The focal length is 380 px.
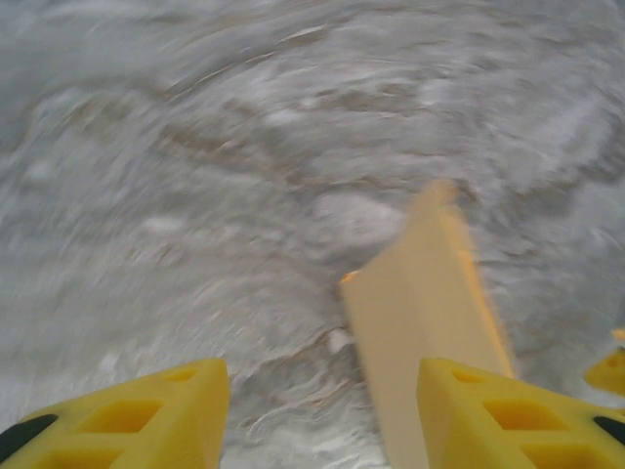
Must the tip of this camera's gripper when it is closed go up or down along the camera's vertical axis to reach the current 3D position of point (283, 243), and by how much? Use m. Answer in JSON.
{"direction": "up", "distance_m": 0.027}

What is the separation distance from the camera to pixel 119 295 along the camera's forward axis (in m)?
0.302

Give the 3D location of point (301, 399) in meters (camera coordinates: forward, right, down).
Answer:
(0.302, -0.013, 0.130)

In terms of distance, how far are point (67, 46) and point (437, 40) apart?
0.395 m

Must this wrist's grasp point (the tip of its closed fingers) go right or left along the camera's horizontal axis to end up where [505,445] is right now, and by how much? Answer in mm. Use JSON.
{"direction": "right", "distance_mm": 26}

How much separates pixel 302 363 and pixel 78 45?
1.194ft

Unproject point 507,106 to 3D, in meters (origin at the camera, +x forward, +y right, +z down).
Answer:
(0.437, 0.219, -0.147)

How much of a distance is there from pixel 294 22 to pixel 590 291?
16.50 inches

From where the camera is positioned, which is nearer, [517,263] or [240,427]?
[240,427]

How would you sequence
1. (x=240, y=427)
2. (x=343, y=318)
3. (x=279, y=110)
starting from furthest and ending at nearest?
(x=279, y=110) → (x=343, y=318) → (x=240, y=427)

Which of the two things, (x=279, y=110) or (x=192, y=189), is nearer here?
(x=192, y=189)

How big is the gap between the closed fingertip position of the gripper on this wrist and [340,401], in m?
0.236

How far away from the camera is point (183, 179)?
34.1 cm

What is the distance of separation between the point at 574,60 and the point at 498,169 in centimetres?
21.7

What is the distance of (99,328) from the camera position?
29.2cm

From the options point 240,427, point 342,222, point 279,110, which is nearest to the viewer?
point 240,427

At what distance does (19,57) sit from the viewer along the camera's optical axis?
35.0cm

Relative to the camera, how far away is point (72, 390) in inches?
10.87

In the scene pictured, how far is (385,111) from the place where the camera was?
40.4cm

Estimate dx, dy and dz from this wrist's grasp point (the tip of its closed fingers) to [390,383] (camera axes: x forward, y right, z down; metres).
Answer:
(0.186, 0.052, 0.073)

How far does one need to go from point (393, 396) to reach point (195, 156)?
0.262m

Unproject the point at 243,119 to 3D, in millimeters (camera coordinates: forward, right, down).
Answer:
(371, -71, -112)

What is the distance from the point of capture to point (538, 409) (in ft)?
0.222

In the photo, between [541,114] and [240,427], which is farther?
[541,114]

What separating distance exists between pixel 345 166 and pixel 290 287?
13.1cm

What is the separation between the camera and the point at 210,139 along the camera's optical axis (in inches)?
14.10

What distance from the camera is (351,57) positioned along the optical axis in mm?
419
